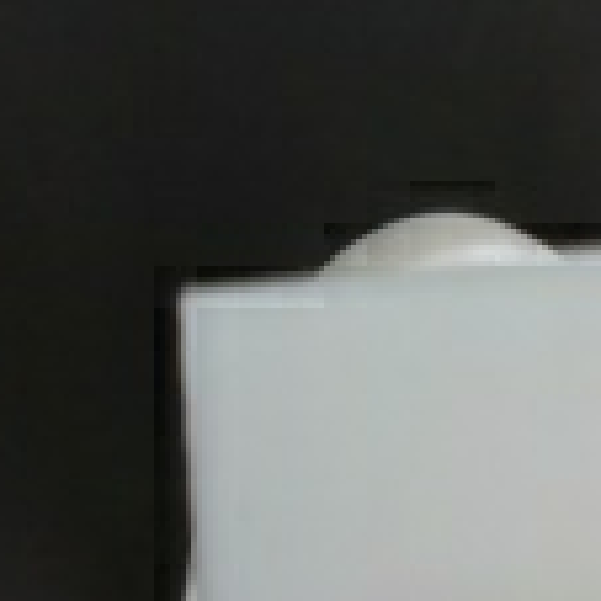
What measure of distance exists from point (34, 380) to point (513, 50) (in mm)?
93

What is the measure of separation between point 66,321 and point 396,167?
6.1cm

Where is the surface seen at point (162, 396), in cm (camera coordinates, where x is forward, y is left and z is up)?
(15.6, 2.5, -1.0)

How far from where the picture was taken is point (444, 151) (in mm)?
157

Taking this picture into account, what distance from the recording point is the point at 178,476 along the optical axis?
0.157m

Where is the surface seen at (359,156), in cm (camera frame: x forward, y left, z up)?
(15.5, -1.1, 1.5)

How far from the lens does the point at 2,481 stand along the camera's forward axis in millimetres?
154

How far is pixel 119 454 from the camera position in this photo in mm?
156

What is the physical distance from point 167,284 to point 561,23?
0.078m

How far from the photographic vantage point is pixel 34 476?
155mm

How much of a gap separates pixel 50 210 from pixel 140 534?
36 millimetres

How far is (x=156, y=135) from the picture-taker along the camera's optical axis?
0.152 metres

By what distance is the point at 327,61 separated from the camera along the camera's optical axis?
153 mm

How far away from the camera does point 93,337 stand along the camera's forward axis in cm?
15.4

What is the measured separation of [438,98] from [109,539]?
0.250ft

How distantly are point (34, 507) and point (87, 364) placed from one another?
18 millimetres

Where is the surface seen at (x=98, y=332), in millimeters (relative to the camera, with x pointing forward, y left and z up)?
(154, 36, -3)

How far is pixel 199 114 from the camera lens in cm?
15.2
